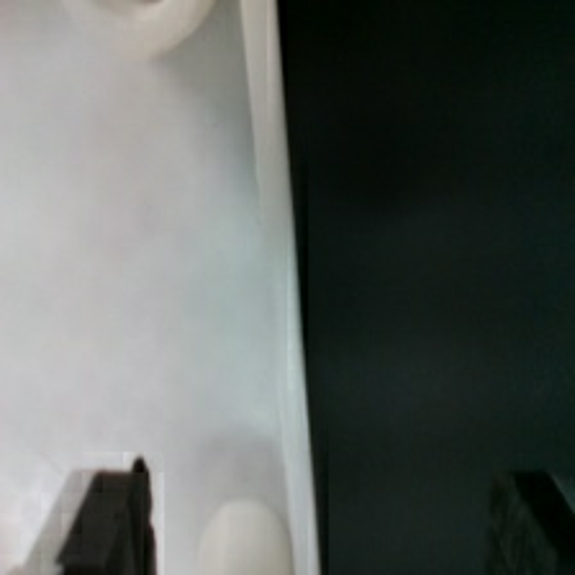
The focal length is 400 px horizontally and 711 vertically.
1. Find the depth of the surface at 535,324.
13.2 centimetres
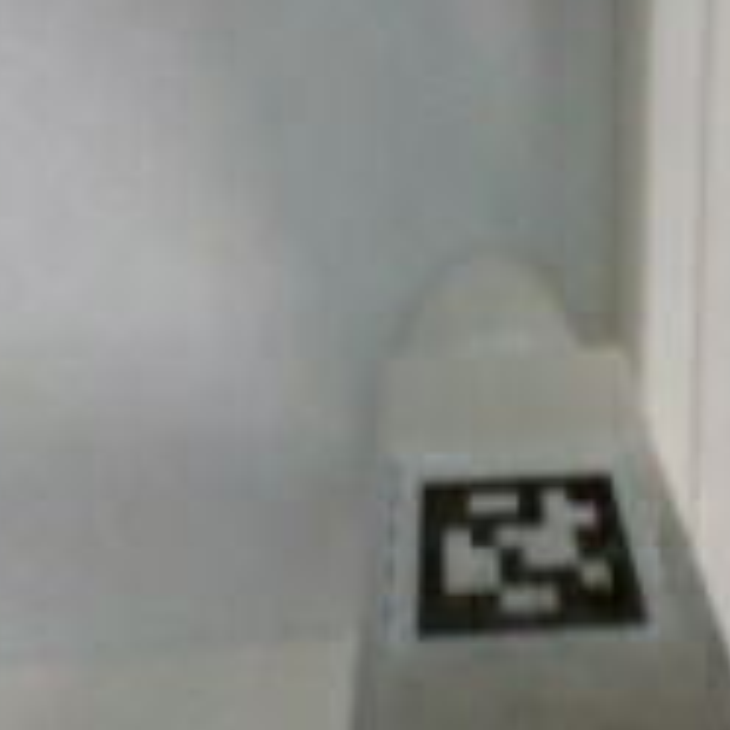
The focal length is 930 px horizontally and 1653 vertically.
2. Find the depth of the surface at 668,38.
11.1 centimetres
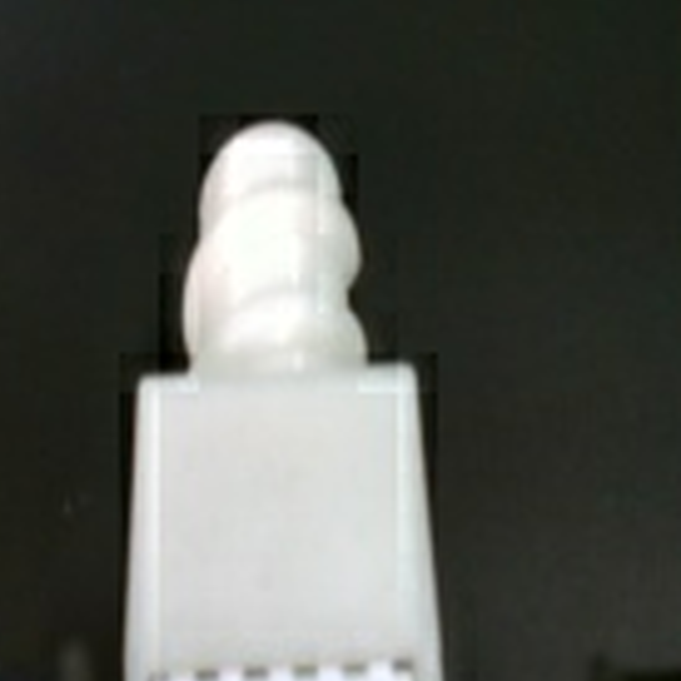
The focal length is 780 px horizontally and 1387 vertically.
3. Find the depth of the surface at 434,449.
12.1 centimetres
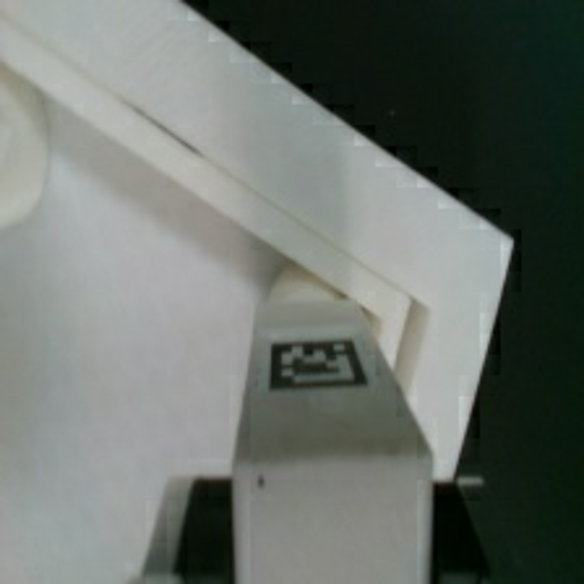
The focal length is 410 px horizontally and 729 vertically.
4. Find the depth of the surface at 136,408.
16.0 centimetres
